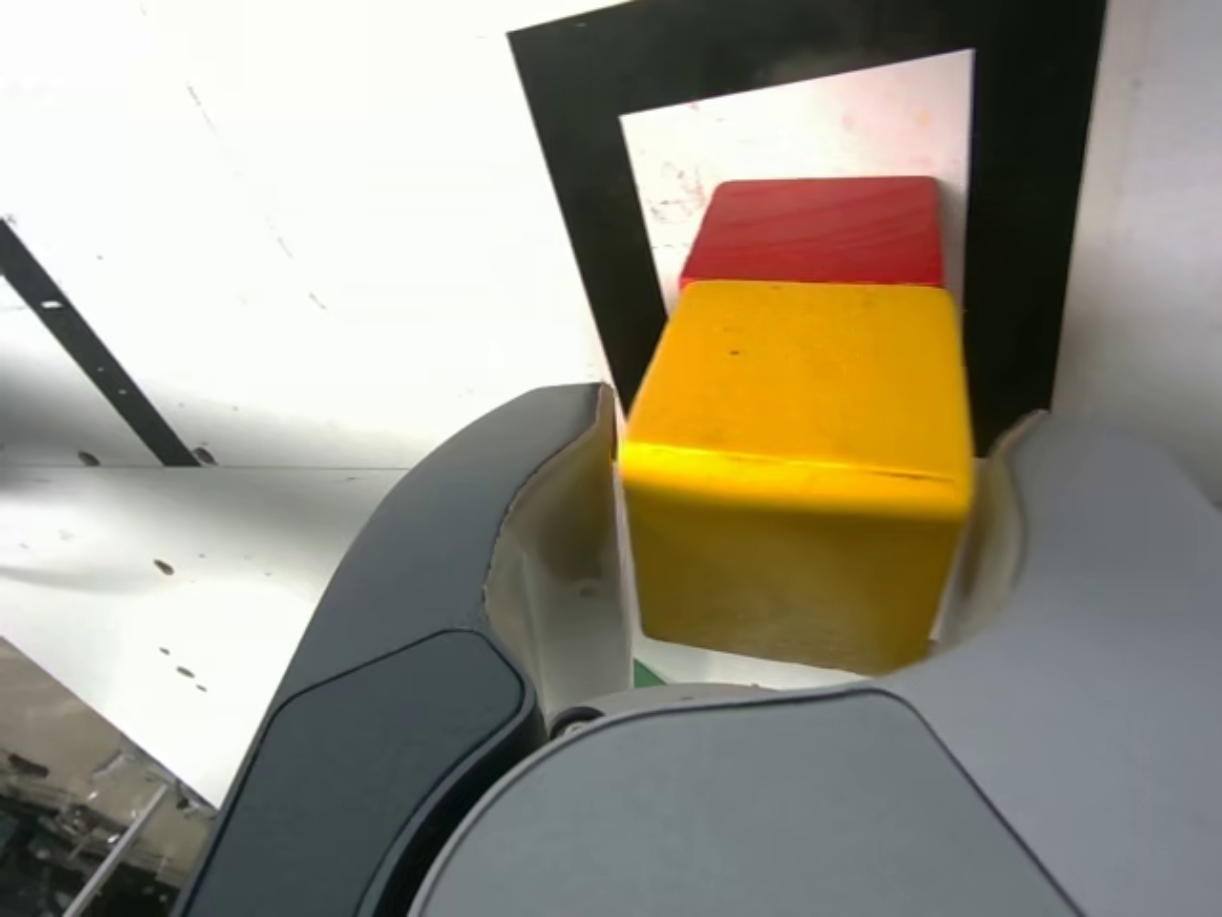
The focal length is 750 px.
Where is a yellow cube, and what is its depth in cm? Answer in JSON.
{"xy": [795, 453], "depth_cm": 8.5}
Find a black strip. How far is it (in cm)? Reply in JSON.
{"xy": [159, 430], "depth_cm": 26.2}
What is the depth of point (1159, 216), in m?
0.13
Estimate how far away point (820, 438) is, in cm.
8.6
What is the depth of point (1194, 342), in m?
0.14
